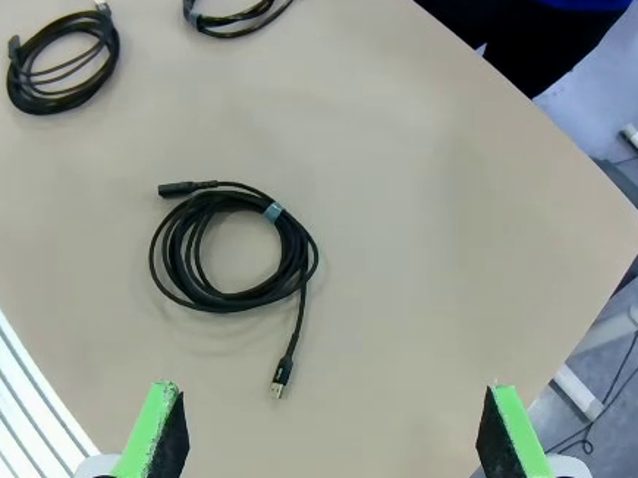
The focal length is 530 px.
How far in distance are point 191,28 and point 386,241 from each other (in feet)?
1.102

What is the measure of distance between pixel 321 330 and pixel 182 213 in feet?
0.543

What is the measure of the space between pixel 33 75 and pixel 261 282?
1.184 feet

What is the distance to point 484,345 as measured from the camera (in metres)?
0.477

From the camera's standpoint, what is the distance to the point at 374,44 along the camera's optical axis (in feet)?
1.972

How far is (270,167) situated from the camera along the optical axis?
51.9cm

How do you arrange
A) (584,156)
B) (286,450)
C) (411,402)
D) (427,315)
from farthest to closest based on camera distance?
(584,156), (427,315), (411,402), (286,450)

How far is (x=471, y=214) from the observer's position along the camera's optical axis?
1.733 ft

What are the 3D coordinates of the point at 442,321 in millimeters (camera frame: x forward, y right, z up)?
(481, 115, -77)

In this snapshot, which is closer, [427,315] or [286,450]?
[286,450]

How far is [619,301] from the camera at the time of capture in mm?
1527

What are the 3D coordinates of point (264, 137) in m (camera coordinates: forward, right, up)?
(0.531, -0.055, 0.104)

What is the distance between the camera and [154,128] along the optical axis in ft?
1.708

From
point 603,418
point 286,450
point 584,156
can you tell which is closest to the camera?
point 286,450

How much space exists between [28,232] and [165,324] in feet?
0.552

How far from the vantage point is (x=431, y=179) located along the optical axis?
0.538m

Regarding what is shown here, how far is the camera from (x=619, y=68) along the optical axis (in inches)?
77.23

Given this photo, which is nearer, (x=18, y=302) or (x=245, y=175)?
(x=18, y=302)

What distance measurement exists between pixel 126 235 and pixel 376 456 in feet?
0.987

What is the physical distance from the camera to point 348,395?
445mm

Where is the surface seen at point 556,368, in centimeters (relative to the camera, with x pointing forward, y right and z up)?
(47.8, 23.5, -12.7)

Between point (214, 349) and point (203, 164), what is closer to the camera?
point (214, 349)

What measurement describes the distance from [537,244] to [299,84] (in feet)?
1.005
